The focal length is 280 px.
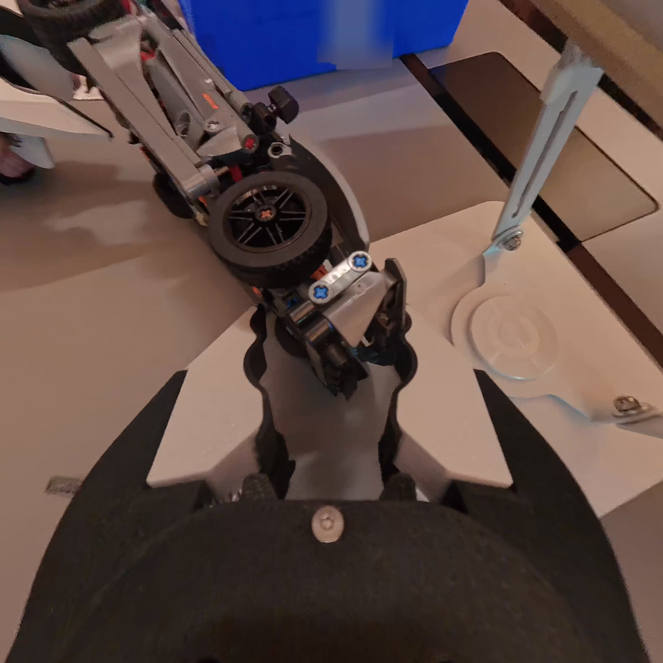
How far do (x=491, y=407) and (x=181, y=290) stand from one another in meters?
0.22

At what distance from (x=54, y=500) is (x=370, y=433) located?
0.20 meters

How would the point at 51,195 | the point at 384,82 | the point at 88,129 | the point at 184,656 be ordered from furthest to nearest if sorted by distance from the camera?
the point at 384,82, the point at 51,195, the point at 88,129, the point at 184,656

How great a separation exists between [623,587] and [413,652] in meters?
0.04

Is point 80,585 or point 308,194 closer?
point 80,585

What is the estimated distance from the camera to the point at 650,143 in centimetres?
27.9

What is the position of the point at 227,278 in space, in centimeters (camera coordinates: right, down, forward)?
(-8.3, -4.3, 22.2)

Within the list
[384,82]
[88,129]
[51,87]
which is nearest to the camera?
[88,129]

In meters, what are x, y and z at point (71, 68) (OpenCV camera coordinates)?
(-0.131, -0.133, 0.140)

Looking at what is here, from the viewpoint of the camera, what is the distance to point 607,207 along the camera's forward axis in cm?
25.1

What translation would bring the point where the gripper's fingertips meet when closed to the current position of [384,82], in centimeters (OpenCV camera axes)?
(5.8, -25.8, 15.3)

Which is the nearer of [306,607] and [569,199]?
[306,607]

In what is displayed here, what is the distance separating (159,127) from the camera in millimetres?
111

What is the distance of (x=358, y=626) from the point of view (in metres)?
0.04

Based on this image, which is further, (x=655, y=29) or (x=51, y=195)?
(x=51, y=195)

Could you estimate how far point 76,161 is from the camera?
0.26m

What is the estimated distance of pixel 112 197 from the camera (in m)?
0.25

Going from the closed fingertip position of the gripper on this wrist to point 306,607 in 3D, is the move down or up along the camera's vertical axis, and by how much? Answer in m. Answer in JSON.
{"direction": "down", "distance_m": 0.055}

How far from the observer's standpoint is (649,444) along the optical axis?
0.586ft

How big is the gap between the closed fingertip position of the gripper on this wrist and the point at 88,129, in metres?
0.18

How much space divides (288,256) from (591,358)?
229 millimetres

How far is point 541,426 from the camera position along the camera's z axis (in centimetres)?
18.2

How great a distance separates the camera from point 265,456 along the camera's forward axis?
0.242ft

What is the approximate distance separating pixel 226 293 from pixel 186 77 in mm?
129

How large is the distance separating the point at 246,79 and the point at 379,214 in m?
0.21

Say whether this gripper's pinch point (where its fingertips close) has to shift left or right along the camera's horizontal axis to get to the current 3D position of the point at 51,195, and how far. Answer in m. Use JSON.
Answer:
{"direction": "left", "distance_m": 0.248}

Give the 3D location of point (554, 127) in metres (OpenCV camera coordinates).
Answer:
(0.103, -0.094, 0.128)
